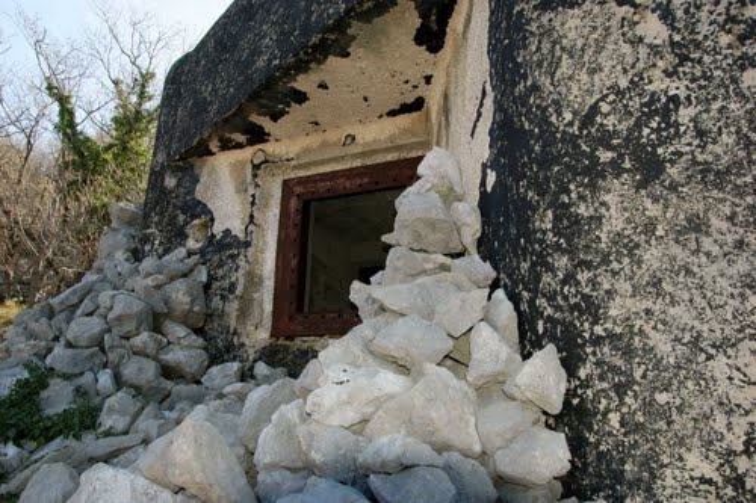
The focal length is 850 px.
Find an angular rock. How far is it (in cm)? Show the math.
Pixel: (431, 416)
Opposite edges: (375, 413), (474, 416)
Apparent size = √((474 − 375)² + (416 − 413)²) = 99 px
Actual size ≈ 24.7 cm
Depth = focal length × actual size ÷ apparent size = 850 × 24.7 ÷ 99 = 212.1 cm
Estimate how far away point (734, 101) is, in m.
2.12
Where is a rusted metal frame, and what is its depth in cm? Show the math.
Pixel: (298, 237)
Opposite edges: (275, 336), (356, 168)
Apparent size = √((356 − 275)² + (336 − 168)²) = 187 px
Actual size ≈ 82.9 cm
Depth = focal length × actual size ÷ apparent size = 850 × 82.9 ÷ 187 = 376.8 cm
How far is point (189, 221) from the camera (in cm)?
402.7
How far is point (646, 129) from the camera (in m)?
2.17
